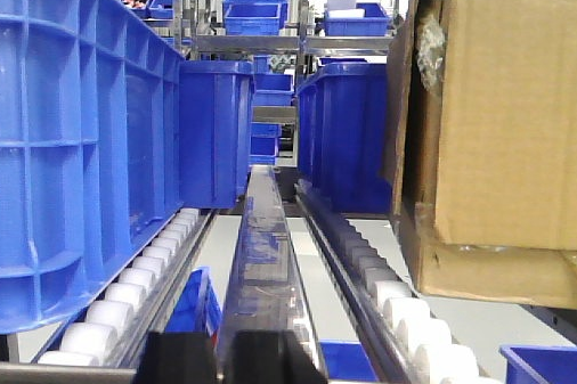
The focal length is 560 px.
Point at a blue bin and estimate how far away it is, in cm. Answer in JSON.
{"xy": [216, 89], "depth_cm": 63.9}
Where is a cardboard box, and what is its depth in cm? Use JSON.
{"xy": [485, 157], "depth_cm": 32.2}
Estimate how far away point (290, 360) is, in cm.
10.0
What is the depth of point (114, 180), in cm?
36.6
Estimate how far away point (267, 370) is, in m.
0.097
